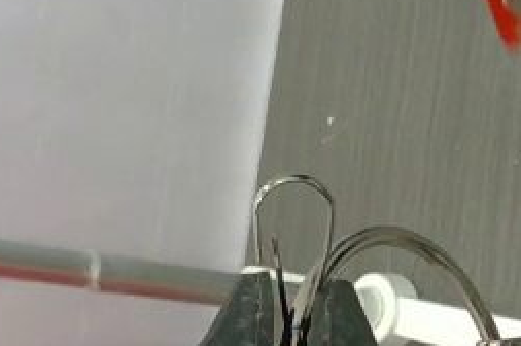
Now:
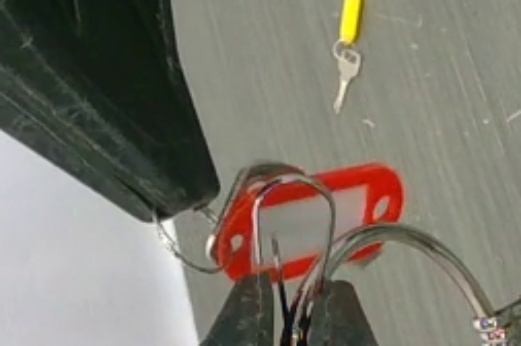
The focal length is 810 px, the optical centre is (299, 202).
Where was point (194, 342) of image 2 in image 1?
[253, 173]
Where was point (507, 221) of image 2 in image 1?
out of view
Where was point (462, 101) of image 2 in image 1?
out of view
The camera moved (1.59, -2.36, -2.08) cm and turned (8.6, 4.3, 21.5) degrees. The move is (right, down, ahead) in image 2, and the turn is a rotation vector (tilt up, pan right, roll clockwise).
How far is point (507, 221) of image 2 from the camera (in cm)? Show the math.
Match in image 1: out of view, so can't triangulate
Depth by eye ≈ 53.5 cm
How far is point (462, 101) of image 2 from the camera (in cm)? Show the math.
Match in image 1: out of view, so can't triangulate
Depth by eye ≈ 56.0 cm
